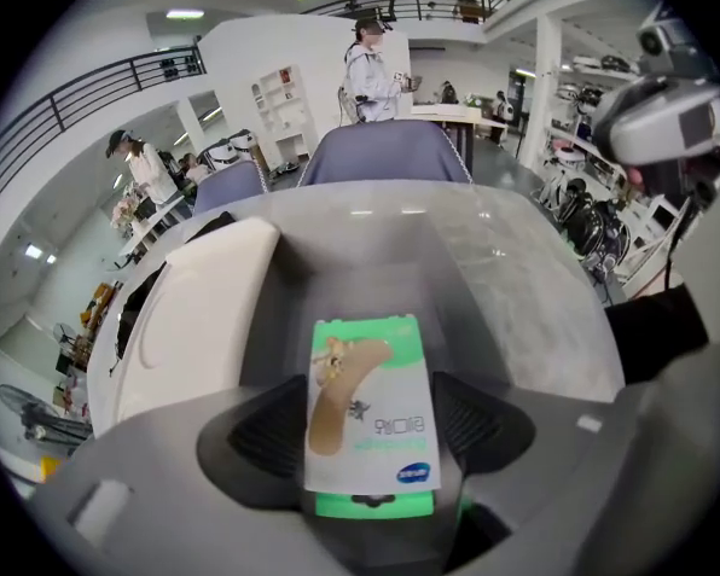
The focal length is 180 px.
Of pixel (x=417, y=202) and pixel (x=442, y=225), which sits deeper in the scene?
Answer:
pixel (x=417, y=202)
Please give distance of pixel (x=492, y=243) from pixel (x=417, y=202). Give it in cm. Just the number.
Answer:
12.1
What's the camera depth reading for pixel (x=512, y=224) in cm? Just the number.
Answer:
18.6
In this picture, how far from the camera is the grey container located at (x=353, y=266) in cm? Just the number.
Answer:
17.1
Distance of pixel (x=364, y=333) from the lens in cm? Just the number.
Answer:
10.2
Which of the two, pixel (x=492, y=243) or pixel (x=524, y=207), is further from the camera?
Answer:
pixel (x=524, y=207)
